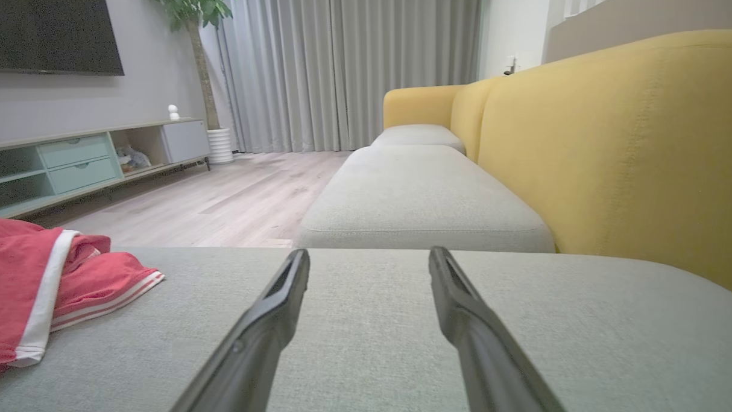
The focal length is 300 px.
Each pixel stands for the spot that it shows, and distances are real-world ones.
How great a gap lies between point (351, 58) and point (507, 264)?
3.513 metres

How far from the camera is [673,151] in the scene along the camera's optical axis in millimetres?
440

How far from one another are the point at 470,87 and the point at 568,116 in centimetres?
146.5

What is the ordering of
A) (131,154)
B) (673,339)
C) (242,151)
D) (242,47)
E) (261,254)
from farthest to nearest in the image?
(242,151) > (242,47) > (131,154) > (261,254) > (673,339)

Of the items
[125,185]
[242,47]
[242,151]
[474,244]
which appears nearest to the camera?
[474,244]

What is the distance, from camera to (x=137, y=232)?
1.544 m

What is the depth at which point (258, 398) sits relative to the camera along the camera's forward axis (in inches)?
2.52

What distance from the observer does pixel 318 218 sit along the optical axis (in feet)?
2.180

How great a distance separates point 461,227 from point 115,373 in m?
0.562

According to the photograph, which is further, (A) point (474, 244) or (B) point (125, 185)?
(B) point (125, 185)

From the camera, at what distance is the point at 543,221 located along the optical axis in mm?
635

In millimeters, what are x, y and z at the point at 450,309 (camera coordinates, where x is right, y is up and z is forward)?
(23, -29, 80)

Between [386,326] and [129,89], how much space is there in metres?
3.149

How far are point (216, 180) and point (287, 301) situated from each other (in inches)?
109.98

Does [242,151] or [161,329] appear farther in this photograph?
[242,151]

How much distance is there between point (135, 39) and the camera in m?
2.545

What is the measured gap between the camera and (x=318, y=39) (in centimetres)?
342.4

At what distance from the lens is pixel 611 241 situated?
51.2 centimetres

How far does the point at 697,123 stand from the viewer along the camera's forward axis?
42.4cm

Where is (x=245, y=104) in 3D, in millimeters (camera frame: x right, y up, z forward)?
(-1475, 1244, 3755)

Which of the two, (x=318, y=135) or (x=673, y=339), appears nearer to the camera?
(x=673, y=339)

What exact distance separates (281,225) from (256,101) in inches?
107.73

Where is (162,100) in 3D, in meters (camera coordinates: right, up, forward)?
(-1.900, 0.985, 2.827)
